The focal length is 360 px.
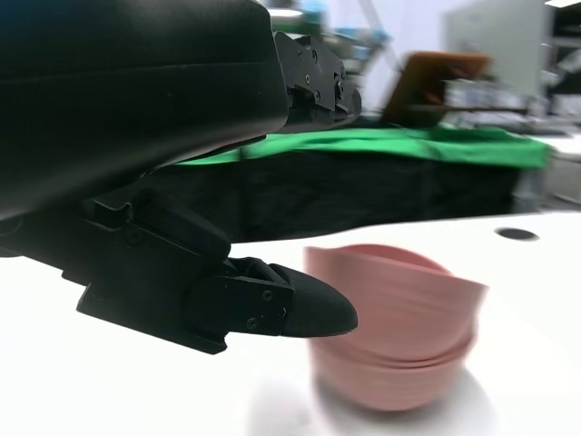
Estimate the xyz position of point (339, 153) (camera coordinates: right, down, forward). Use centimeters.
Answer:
(10.9, -15.6, 88.0)

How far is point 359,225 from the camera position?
0.93 m

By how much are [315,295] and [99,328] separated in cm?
28.5

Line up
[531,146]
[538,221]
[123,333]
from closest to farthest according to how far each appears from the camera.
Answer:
1. [123,333]
2. [538,221]
3. [531,146]

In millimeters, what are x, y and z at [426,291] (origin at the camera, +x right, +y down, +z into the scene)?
(65, 37, 179)

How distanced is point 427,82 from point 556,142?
52.3 centimetres

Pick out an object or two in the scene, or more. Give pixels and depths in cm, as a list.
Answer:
- green cloth [409,145]: 90.3 cm

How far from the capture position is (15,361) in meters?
0.28

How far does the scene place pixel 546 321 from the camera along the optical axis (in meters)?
0.34

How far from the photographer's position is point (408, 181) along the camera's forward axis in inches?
35.97

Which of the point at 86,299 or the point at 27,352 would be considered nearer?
the point at 86,299

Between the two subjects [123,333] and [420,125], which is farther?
[420,125]

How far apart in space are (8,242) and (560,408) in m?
0.32

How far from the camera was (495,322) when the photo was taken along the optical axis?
33.8cm

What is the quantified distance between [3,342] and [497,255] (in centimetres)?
56.4

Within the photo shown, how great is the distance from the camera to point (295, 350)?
302mm

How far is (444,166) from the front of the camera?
0.91 metres

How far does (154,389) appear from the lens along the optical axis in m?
0.26
